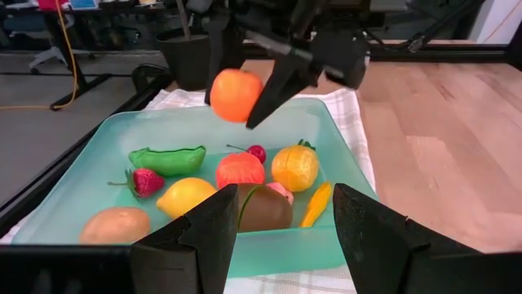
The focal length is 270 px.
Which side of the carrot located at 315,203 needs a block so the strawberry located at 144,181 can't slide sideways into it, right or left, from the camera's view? left
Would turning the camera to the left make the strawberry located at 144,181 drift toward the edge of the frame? no
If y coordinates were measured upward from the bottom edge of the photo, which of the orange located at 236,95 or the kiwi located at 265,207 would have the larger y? the orange
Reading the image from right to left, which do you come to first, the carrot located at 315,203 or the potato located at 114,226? the carrot
